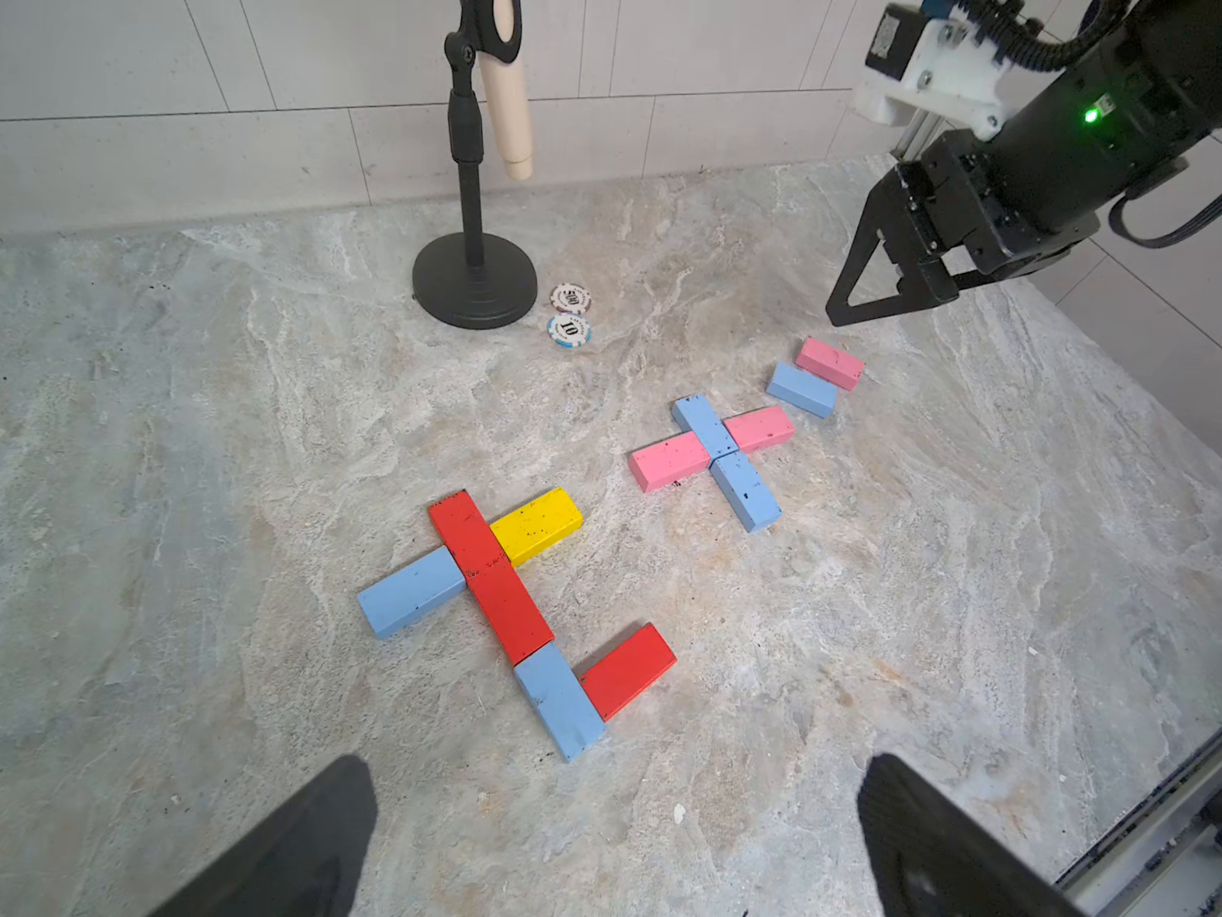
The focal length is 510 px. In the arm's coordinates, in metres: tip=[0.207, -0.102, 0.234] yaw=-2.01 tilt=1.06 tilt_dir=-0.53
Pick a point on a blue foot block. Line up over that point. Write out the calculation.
Blue foot block: pixel (556, 692)
Going straight down, the gripper lands at: (550, 816)
Gap right in the picture: about -0.001 m
Gap up in the picture: about 0.059 m
Picture right, in the arm's axes = (cos(yaw), sin(yaw)) = (cos(-2.01), sin(-2.01)) = (-0.425, -0.905)
Picture up, in the arm's axes = (-sin(yaw), cos(yaw)) = (0.905, -0.425)
Move = gap right * picture right + gap up * picture up = -0.001 * (-0.425, -0.905) + 0.059 * (0.905, -0.425) = (0.054, -0.024) m
Target = tip + move = (0.207, -0.102) + (0.054, -0.024) = (0.261, -0.126) m
Length of the move = sqrt(0.054^2 + (-0.024)^2) = 0.059 m
Lined up to begin with (within 0.02 m)? 0.059 >= 0.02, so no
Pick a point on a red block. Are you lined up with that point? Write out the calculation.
Red block: pixel (495, 584)
Going straight down, the gripper lands at: (550, 816)
Gap right in the picture: about -0.046 m
Gap up in the picture: about 0.121 m
Picture right, in the arm's axes = (cos(yaw), sin(yaw)) = (cos(-2.01), sin(-2.01)) = (-0.425, -0.905)
Picture up, in the arm's axes = (-sin(yaw), cos(yaw)) = (0.905, -0.425)
Move = gap right * picture right + gap up * picture up = -0.046 * (-0.425, -0.905) + 0.121 * (0.905, -0.425) = (0.129, -0.010) m
Target = tip + move = (0.207, -0.102) + (0.129, -0.010) = (0.336, -0.112) m
Length of the move = sqrt(0.129^2 + (-0.010)^2) = 0.129 m
Lined up (within 0.02 m)? 0.129 >= 0.02, so no
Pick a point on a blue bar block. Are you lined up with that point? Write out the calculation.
Blue bar block: pixel (734, 472)
Going straight down, the gripper lands at: (550, 816)
Gap right in the picture: about 0.131 m
Gap up in the picture: about 0.222 m
Picture right, in the arm's axes = (cos(yaw), sin(yaw)) = (cos(-2.01), sin(-2.01)) = (-0.425, -0.905)
Picture up, in the arm's axes = (-sin(yaw), cos(yaw)) = (0.905, -0.425)
Move = gap right * picture right + gap up * picture up = 0.131 * (-0.425, -0.905) + 0.222 * (0.905, -0.425) = (0.145, -0.213) m
Target = tip + move = (0.207, -0.102) + (0.145, -0.213) = (0.352, -0.315) m
Length of the move = sqrt(0.145^2 + (-0.213)^2) = 0.258 m
Lined up (within 0.02 m)? 0.258 >= 0.02, so no
